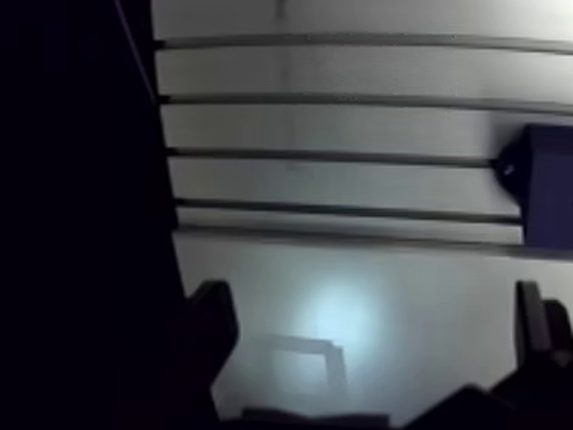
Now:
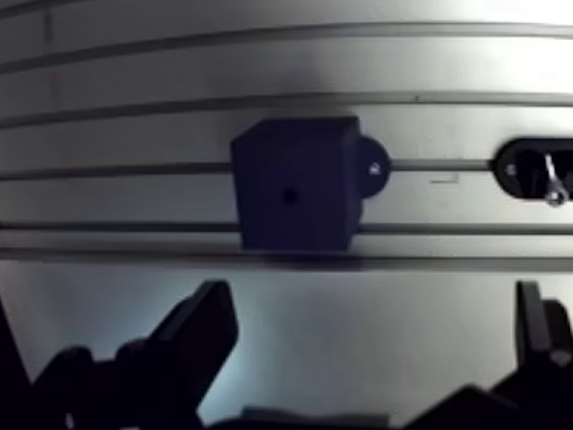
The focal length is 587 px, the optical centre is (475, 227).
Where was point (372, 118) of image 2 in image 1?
out of view
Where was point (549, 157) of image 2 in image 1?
out of view
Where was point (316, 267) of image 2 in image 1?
[553, 257]
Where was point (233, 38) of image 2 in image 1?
[501, 44]
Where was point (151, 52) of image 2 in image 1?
[410, 46]
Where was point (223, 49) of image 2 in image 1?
[492, 54]
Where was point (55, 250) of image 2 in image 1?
[259, 230]
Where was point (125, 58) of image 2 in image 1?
[378, 48]
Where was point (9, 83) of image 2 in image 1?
[220, 58]
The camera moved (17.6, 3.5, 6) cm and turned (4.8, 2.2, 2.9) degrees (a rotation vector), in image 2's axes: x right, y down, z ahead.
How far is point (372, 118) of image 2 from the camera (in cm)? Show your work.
Same point in image 1: out of view, so can't triangulate
Depth by eye ≈ 41.3 cm
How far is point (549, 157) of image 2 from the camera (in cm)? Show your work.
Same point in image 1: out of view, so can't triangulate
Depth by eye ≈ 41.2 cm
